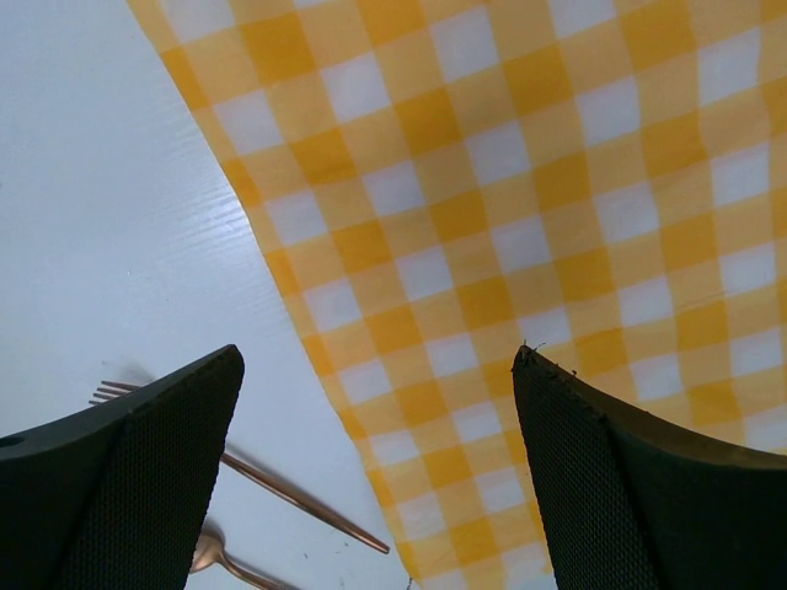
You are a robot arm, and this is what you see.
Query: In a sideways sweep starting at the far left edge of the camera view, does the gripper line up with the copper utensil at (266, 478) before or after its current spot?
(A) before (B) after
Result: A
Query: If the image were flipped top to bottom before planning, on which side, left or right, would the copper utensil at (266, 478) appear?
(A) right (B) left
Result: B
